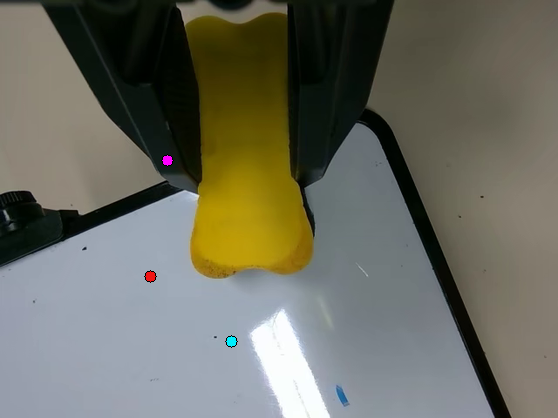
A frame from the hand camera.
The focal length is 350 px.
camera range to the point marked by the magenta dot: 77 mm
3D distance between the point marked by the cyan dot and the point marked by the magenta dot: 60 mm
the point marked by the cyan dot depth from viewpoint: 106 mm
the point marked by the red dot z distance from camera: 108 mm
